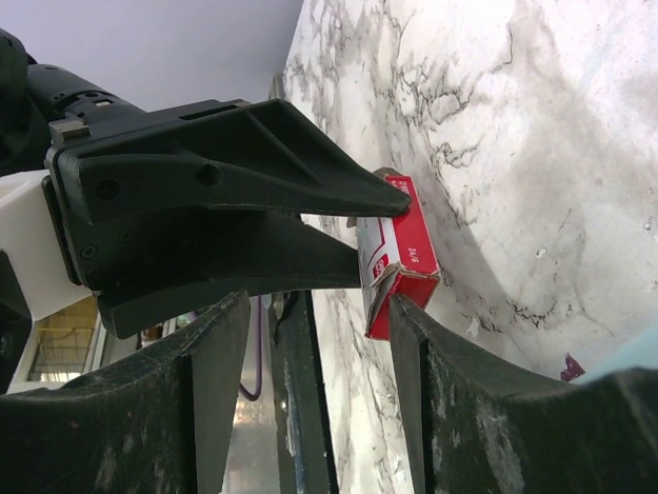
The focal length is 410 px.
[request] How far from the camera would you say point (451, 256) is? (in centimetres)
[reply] 18.7
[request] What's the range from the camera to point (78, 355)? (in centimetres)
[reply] 210.6
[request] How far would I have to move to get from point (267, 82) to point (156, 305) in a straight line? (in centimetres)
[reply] 54.7
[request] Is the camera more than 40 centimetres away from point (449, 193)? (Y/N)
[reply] N
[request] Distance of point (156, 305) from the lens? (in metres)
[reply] 0.170
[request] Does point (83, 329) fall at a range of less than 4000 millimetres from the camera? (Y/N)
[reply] Y
